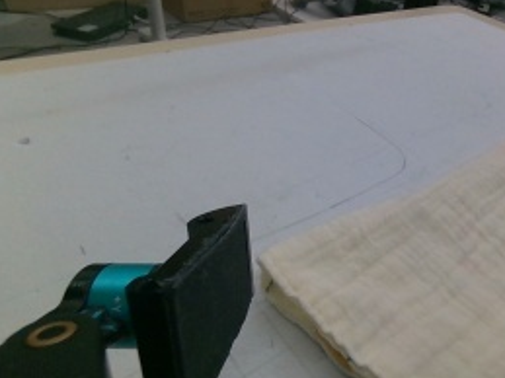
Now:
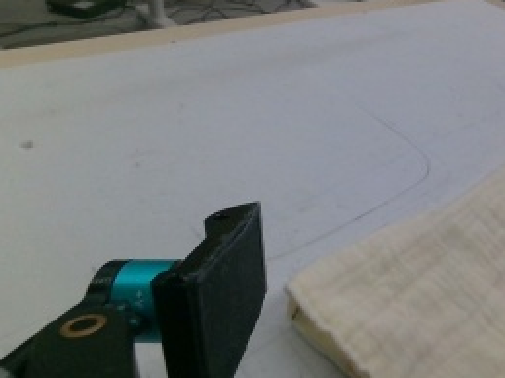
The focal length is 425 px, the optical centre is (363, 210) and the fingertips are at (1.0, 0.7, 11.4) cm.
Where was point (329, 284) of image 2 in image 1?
[300, 257]
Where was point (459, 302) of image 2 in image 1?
[423, 277]
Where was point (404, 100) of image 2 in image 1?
[385, 103]
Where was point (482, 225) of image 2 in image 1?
[449, 209]
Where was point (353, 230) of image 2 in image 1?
[328, 215]
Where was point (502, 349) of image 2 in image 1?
[463, 318]
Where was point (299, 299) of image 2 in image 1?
[270, 268]
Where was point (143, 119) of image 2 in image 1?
[135, 120]
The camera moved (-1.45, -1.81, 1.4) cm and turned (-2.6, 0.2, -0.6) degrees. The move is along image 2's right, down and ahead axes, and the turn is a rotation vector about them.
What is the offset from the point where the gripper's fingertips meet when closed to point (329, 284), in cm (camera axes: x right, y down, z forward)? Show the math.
Match in image 1: (300, 257)
Lens distortion: small
Corrected for the turn = (300, 257) rotated by (2.6, -0.2, 0.6) degrees = (298, 237)
Disparity in y = 237 − 284 = -47 px
Pixels from centre = 237 − 210 = 27 px
Depth = (focal length × move down − pixels from centre × move ahead) / disparity = (425 × (-1.81) − 27 × 1.4) / (-47) = (-769.25 − 37.8) / (-47) = -807.05 / (-47) = 17.2 cm
Right of the camera = (x − centre x) × depth / focal length = (329 − 363) × 17.2 / 425 = -1.4 cm
Down from the camera = (y − centre y) × depth / focal length = (284 − 210) × 17.2 / 425 = 3.0 cm
From the fingertips = (right, down, depth) − fingertips = (-1.4, 3.0, 17.2) − (1.0, 0.7, 11.4) = (-2.4, 2.3, 5.8) cm
Between the fingers? no
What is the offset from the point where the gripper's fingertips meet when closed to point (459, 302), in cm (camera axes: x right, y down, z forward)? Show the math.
Match in image 1: (423, 277)
Lens distortion: small
Corrected for the turn = (423, 277) rotated by (2.6, -0.2, 0.6) degrees = (421, 258)
Disparity in y = 258 − 302 = -44 px
Pixels from centre = 258 − 210 = 48 px
Depth = (focal length × move down − pixels from centre × move ahead) / disparity = (425 × (-1.81) − 48 × 1.4) / (-44) = (-769.25 − 67.2) / (-44) = -836.45 / (-44) = 19.0 cm
Right of the camera = (x − centre x) × depth / focal length = (459 − 363) × 19.0 / 425 = 4.3 cm
Down from the camera = (y − centre y) × depth / focal length = (302 − 210) × 19.0 / 425 = 4.1 cm
From the fingertips = (right, down, depth) − fingertips = (4.3, 4.1, 19.0) − (1.0, 0.7, 11.4) = (3.3, 3.4, 7.6) cm
Between the fingers? no
